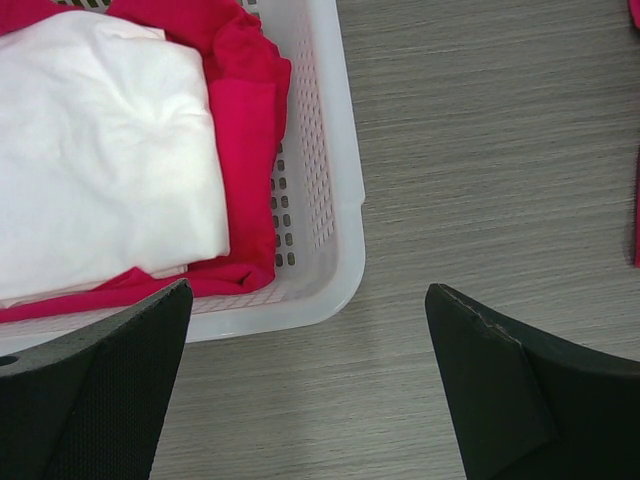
How far apart are the spot at (434,203) and the spot at (131,95) in real space, point to point? Give it in centimeters. No need to be exact. Tell me briefly. Answer: About 24cm.
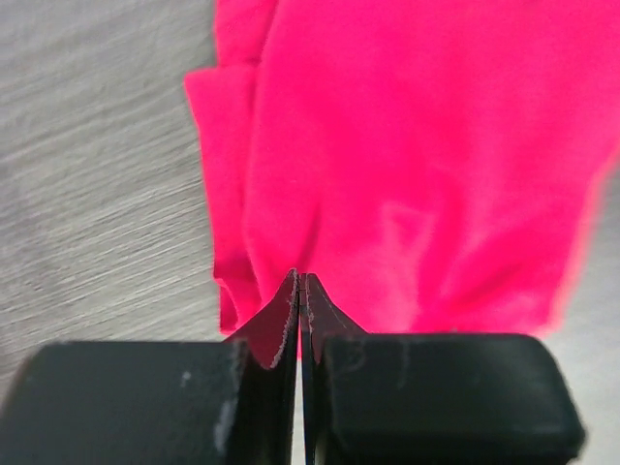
How far apart are the spot at (520,387) and the spot at (147,283) in real space, point to point? Give it in centimeters. No need to be exact. Tell me briefly. Answer: About 21cm.
